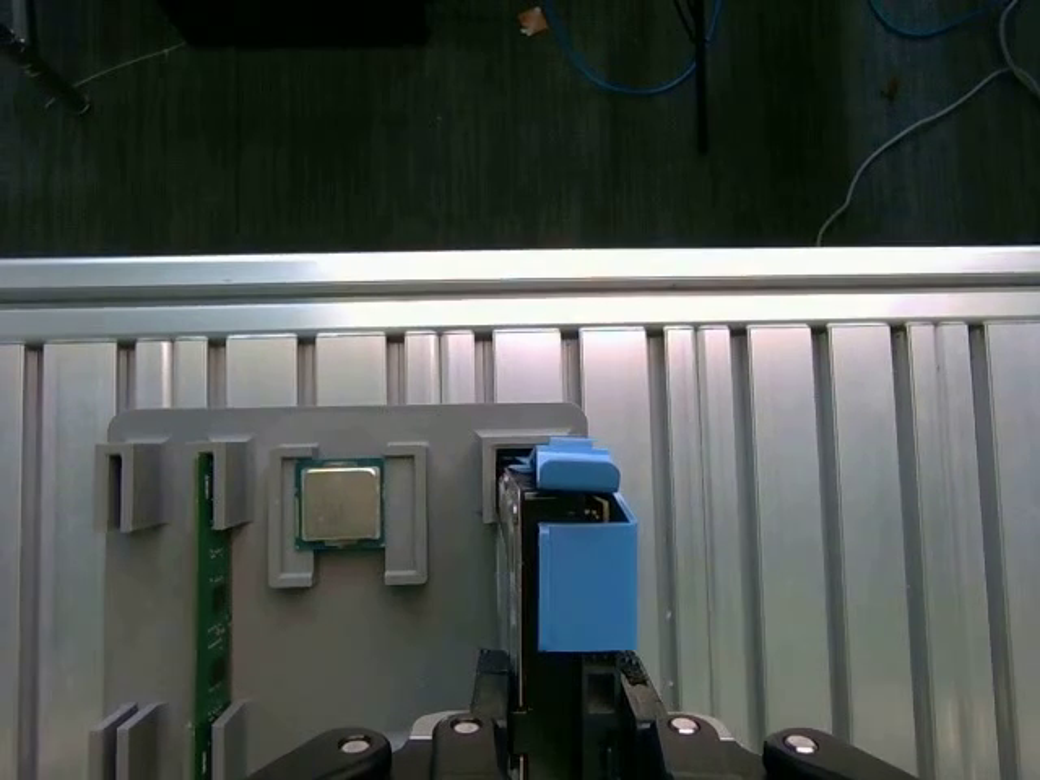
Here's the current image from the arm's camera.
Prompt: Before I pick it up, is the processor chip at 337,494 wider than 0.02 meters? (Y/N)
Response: Y

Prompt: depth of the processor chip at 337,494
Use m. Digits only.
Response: 0.262

